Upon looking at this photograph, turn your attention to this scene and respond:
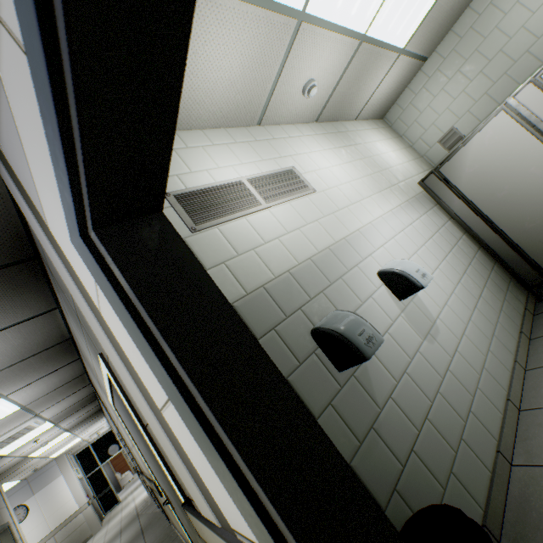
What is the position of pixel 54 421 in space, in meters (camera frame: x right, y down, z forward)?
(-5.28, 3.65, 6.61)

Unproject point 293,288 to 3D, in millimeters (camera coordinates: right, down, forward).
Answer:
(143, 109, 1796)

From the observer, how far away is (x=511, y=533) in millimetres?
1435

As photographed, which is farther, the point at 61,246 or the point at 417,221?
the point at 417,221

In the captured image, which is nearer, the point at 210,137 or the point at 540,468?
the point at 540,468

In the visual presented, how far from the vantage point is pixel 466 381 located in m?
2.02

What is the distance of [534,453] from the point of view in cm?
171

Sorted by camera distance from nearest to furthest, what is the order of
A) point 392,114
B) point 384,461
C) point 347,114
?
1. point 384,461
2. point 347,114
3. point 392,114

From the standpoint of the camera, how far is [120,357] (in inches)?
44.7

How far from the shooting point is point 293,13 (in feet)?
6.58

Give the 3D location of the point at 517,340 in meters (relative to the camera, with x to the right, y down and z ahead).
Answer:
(2.37, 0.67, 2.62)

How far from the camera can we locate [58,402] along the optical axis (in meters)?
5.66

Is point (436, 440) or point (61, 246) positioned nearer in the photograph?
point (61, 246)

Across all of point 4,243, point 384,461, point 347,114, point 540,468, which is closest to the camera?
point 384,461

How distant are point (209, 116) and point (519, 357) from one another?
344 centimetres

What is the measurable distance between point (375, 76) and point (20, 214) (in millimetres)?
3954

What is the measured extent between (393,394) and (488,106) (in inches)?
167

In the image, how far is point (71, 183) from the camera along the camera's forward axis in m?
0.61

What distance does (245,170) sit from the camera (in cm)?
226

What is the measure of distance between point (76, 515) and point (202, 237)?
15000 mm

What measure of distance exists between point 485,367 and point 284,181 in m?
2.26

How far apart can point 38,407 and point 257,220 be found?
20.1 feet

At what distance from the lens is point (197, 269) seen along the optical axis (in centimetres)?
79
